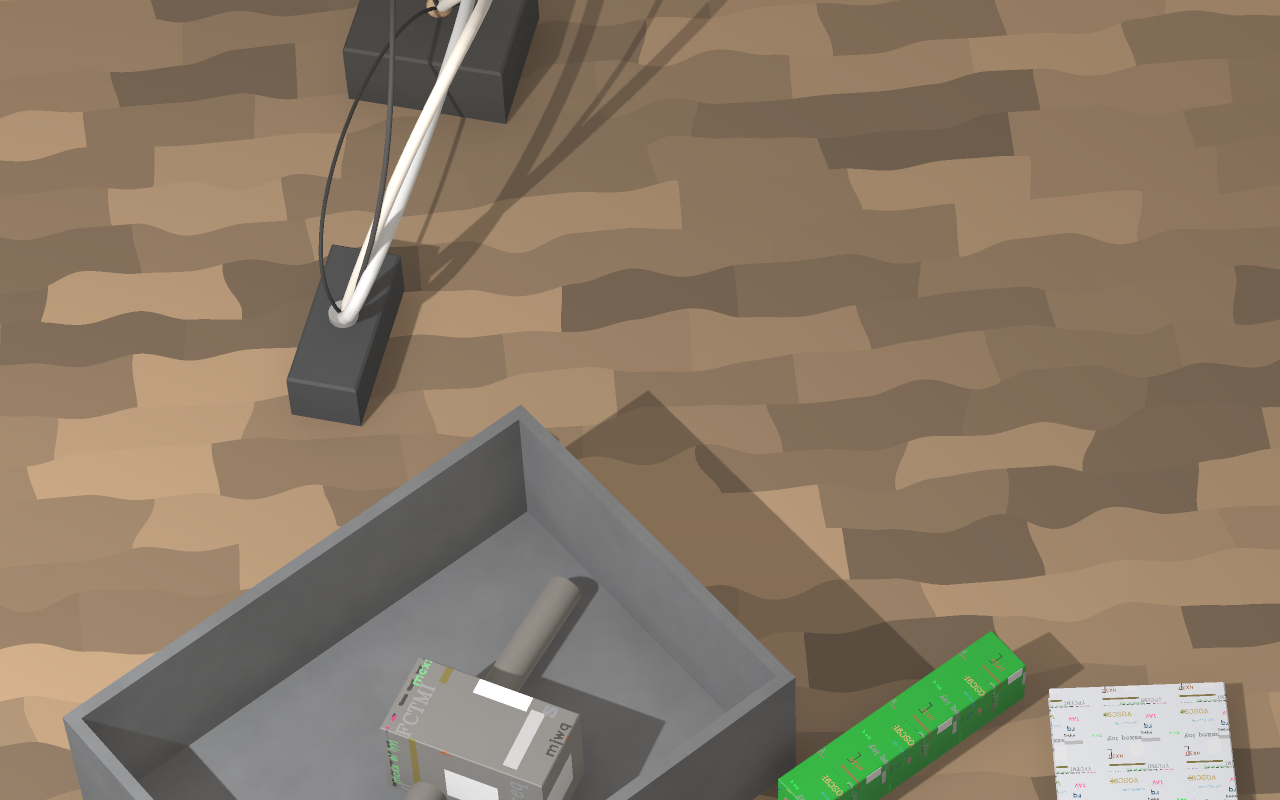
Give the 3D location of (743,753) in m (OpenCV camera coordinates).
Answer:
(0.071, 0.243, 3.211)

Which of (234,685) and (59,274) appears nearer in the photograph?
(234,685)

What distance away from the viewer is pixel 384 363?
3498 millimetres

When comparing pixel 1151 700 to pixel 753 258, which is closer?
pixel 1151 700

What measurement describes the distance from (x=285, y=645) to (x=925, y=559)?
0.47m

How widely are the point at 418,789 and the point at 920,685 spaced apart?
1.173 feet

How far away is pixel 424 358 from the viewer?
3500mm

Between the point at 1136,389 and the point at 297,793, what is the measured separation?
0.69 meters

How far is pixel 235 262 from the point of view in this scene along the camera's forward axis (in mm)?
3557

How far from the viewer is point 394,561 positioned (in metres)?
3.33

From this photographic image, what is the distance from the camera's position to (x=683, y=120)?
3.62m

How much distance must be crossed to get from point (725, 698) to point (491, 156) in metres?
0.54

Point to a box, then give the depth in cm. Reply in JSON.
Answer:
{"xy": [479, 739], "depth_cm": 321.1}

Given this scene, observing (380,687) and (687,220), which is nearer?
(380,687)

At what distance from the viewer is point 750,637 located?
320.7 cm

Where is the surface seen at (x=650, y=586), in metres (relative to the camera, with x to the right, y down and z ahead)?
(0.007, 0.131, 3.291)

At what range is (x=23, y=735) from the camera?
10.893 ft

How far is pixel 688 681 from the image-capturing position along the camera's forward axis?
10.910 feet
